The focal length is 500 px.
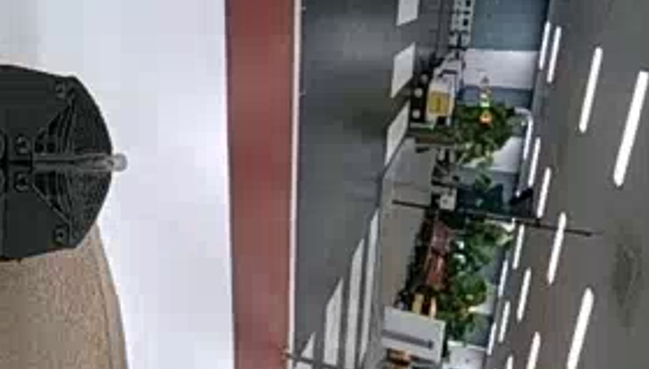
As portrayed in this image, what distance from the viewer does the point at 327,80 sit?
12.353 ft

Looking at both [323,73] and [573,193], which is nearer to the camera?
[323,73]

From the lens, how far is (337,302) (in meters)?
5.196

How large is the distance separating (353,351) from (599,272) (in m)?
3.084

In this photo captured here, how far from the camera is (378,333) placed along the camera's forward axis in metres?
7.895

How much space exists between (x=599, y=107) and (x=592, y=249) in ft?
6.794

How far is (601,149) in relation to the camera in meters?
6.965

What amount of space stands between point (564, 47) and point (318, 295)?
30.145 feet

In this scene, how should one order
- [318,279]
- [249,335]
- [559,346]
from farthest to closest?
[559,346], [318,279], [249,335]

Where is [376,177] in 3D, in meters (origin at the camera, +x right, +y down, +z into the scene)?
(0.655, -0.096, 6.607)

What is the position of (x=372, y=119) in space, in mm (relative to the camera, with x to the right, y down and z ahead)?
(520, -737, 5720)

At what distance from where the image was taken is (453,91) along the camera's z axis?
28.272 ft

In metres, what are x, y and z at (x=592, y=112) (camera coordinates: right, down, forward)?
(3.958, -1.080, 7.785)

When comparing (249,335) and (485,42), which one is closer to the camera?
(249,335)

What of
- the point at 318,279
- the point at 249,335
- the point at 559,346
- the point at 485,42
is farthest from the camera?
the point at 485,42

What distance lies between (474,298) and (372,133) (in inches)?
262.27

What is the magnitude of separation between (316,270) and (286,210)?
3.741 ft

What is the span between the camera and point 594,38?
8186 mm

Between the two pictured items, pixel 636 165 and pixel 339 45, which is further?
pixel 636 165

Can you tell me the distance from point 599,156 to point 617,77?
3.511 ft

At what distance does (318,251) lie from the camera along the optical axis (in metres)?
4.215

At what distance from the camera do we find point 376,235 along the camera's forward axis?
22.939 ft

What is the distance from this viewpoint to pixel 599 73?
7.680 metres
